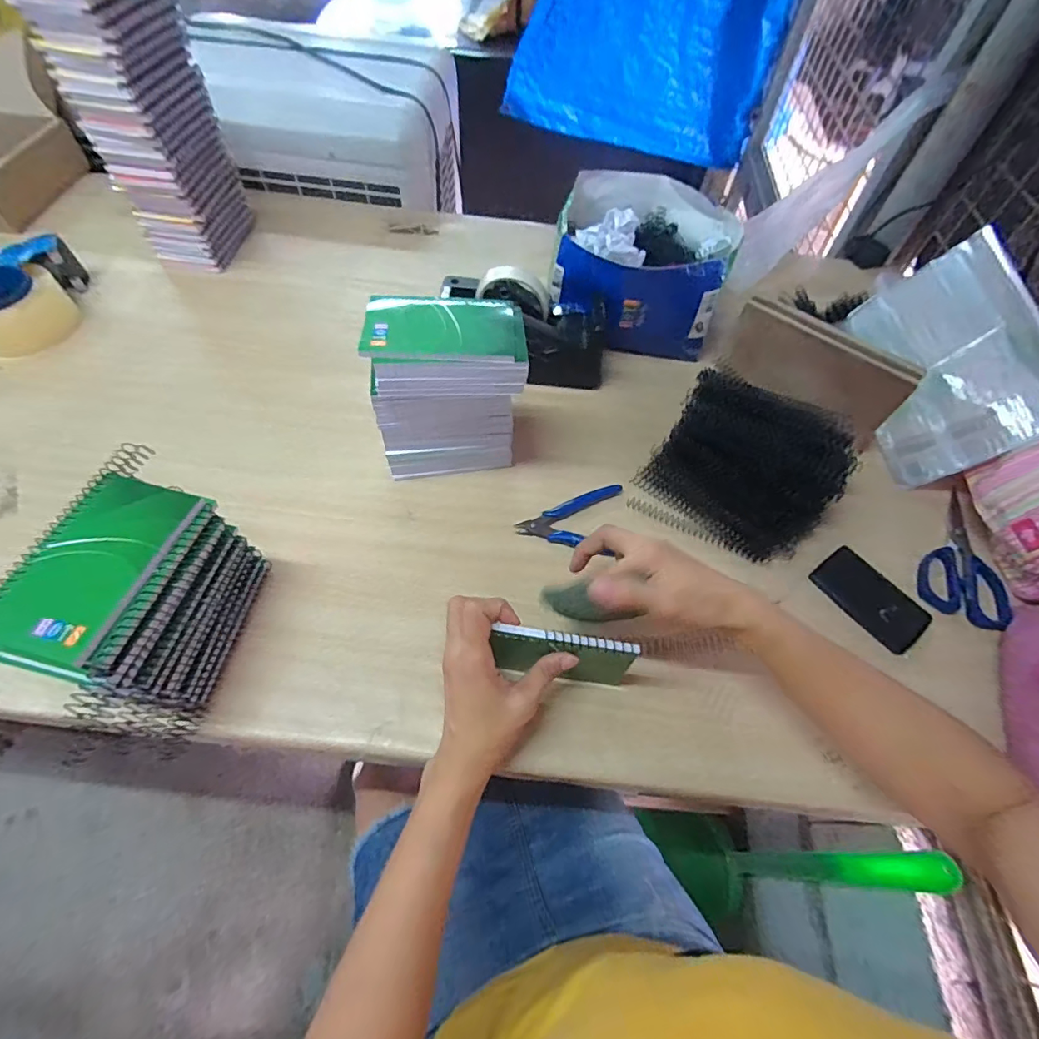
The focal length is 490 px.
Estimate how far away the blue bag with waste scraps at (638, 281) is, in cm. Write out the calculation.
Opposite edges: (671, 178), (611, 348)
True size across the view: about 23.7 cm
Size in pixels = sqrt((671 - 611)^2 + (348 - 178)^2) = 180 px
Distance from the camera = focal length * true size / size in pixels = 490 * 23.7 / 180 = 64.5 cm
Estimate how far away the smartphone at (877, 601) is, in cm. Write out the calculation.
Opposite edges: (823, 560), (918, 640)
True size across the view: about 12.2 cm
Size in pixels = sqrt((918 - 823)^2 + (640 - 560)^2) = 124 px
Distance from the camera = focal length * true size / size in pixels = 490 * 12.2 / 124 = 48.2 cm
